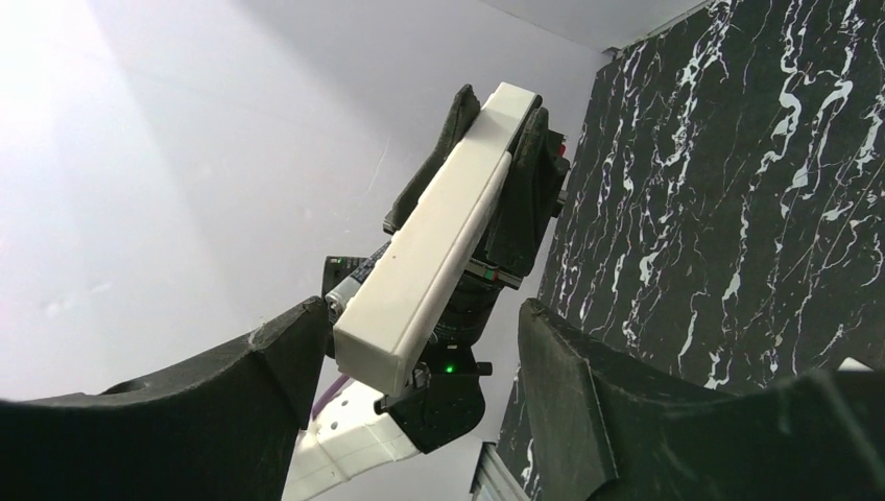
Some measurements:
width (the white bar located at <385, 324>): 2 centimetres
range to the white bar located at <385, 324>: 12 centimetres
